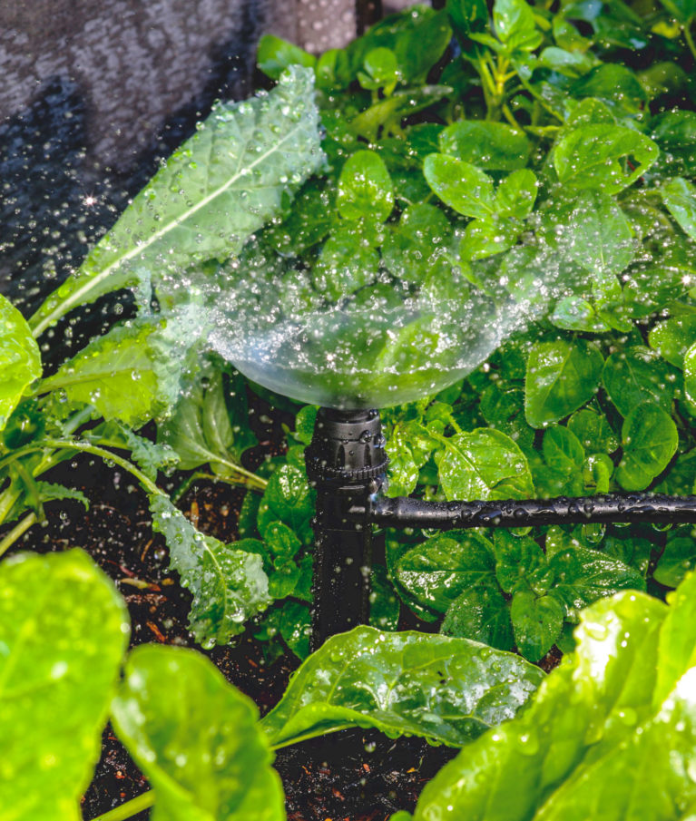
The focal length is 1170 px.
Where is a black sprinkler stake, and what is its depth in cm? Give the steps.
Location: (336, 521)
Edges: (338, 631), (348, 412)
Apparent span = √((348 - 338)² + (631 - 412)²) = 219 px
True span ≈ 4.7 cm
Distance = focal length · true span / apparent span = 1170 · 4.7 / 219 = 25.1 cm
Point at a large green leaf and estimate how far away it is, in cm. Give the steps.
Location: (204, 196)
Edges: (35, 335), (313, 103)
Apparent span = √((313 - 35)² + (335 - 103)²) = 362 px
True span ≈ 9.9 cm
Distance = focal length · true span / apparent span = 1170 · 9.9 / 362 = 32.0 cm
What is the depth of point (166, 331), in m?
0.276
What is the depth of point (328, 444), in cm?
25.0
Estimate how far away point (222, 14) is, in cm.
36.9
